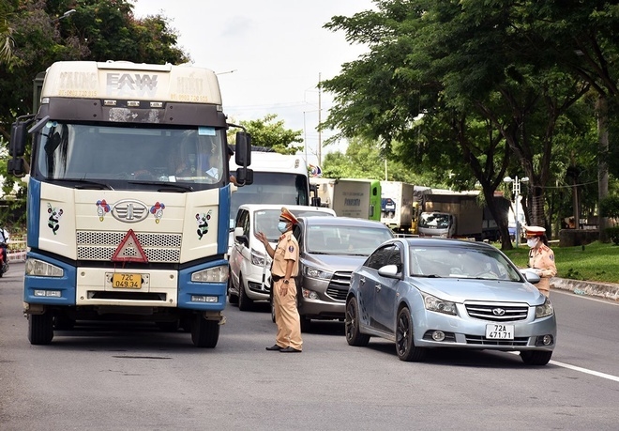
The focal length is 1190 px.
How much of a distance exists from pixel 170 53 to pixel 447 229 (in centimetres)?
3488

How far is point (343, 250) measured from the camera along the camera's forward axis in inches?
759

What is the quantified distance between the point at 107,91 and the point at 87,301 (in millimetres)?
2586

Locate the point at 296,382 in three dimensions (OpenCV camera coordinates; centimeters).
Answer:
(-13, 166, 1186)

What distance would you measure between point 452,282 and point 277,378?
9.61 ft

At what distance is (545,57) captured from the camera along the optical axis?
33031mm

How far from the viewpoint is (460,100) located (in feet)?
113

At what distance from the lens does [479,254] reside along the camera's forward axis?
15.0 metres

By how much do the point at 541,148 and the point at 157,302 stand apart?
47732 mm

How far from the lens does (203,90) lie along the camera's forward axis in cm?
1475

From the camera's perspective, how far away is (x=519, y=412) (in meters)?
10.2

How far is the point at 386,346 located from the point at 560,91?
30066 mm

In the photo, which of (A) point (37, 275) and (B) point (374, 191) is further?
(B) point (374, 191)

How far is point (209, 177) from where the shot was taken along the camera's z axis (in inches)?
570

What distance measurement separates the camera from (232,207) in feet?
89.7

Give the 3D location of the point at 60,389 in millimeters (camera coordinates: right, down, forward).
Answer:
(-2268, 1580, 10836)

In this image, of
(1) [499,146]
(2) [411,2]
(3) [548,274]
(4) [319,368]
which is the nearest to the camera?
(4) [319,368]

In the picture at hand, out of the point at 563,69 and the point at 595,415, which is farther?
the point at 563,69

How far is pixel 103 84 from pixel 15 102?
24893mm

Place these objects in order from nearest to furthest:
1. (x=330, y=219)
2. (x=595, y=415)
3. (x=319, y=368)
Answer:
(x=595, y=415)
(x=319, y=368)
(x=330, y=219)

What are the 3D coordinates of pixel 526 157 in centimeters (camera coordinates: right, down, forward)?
(855, -229, 4688)

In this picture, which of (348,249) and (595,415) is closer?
(595,415)

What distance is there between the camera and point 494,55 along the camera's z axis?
105 ft
